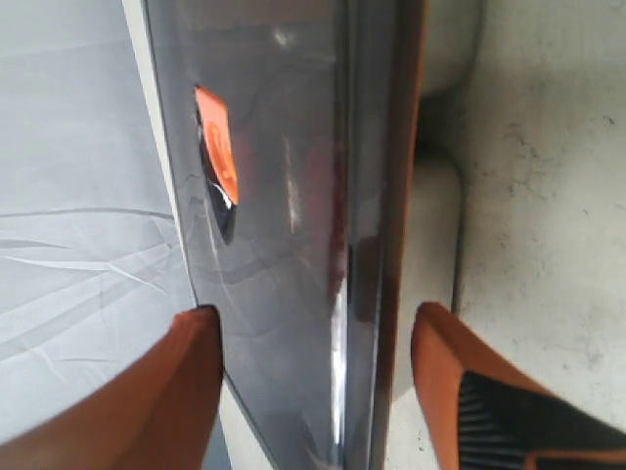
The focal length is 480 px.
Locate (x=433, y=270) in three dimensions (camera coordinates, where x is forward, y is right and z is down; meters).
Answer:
(0.163, 0.041, 0.020)

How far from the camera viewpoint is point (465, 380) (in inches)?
3.35

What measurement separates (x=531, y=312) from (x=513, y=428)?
0.333 ft

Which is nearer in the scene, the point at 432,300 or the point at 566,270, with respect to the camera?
the point at 566,270

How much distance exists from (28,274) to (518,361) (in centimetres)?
51.2

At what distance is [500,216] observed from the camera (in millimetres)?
158

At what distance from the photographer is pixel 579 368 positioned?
0.494ft

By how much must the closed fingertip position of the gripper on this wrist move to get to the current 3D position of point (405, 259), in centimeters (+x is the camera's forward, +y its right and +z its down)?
(3.2, 2.8, -1.7)

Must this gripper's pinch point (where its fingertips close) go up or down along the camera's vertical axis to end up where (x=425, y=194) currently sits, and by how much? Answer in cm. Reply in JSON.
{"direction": "up", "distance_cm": 3.8}

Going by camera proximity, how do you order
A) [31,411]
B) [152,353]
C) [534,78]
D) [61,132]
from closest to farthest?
[152,353] → [534,78] → [61,132] → [31,411]

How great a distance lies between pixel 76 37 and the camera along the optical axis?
0.483 m

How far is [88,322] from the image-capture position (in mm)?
566

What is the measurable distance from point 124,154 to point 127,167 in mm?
16

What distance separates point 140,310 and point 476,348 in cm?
56.3

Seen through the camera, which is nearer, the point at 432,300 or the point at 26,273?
the point at 432,300

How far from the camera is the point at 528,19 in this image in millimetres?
131

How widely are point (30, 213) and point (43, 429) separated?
1.657 feet

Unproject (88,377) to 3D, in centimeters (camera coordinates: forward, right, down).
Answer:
(58.2, -26.7, 19.7)

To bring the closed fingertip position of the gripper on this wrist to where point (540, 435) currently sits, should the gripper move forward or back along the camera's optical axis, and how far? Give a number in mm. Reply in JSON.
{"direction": "back", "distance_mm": 54}

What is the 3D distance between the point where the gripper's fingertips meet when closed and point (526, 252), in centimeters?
7.7

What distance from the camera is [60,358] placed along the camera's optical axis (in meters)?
0.560

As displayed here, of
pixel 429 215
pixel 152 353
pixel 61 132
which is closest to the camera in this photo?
pixel 152 353

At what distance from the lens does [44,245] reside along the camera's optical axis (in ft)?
1.705

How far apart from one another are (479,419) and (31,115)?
52.0 centimetres

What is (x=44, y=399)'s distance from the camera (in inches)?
22.16

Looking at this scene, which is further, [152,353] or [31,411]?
[31,411]

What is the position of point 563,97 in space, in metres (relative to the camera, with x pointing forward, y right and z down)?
(0.130, 0.067, -0.031)
